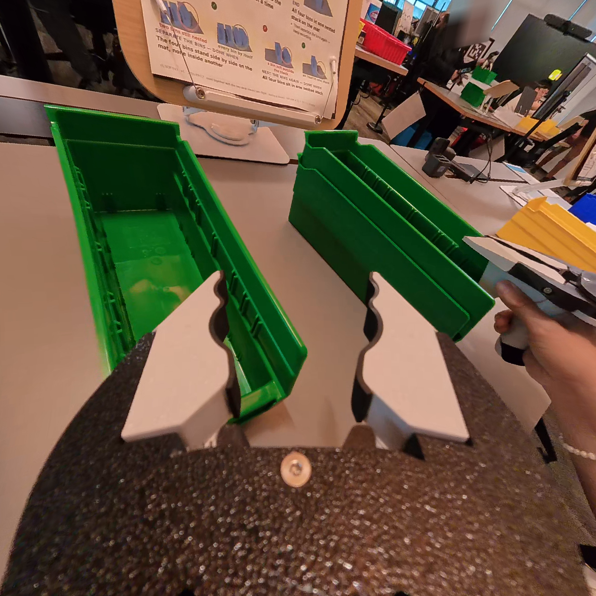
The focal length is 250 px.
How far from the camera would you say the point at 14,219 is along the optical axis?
0.252 meters

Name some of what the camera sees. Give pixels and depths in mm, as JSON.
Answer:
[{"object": "green bin", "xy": [155, 232], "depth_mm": 301}]

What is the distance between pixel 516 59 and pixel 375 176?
7.717m

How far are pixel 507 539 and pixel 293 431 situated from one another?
205mm

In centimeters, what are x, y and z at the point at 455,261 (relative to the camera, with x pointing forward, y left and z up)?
(31.6, -19.9, 4.6)

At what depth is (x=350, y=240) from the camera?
32.5cm

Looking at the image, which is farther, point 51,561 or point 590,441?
point 590,441

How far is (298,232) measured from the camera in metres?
0.397

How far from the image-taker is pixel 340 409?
0.253 metres

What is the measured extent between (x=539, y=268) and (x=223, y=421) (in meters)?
0.323

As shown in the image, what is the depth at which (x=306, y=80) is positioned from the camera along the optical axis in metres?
0.389

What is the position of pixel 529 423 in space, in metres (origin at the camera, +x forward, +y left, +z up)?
(0.328, -0.304, -0.165)

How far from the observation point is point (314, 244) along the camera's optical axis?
1.247 feet

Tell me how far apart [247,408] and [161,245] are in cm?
22.3

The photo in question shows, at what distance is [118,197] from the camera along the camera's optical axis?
0.944 feet

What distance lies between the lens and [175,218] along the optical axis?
0.323m

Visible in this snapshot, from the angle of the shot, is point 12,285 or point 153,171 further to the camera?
point 153,171

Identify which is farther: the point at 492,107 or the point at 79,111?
the point at 492,107
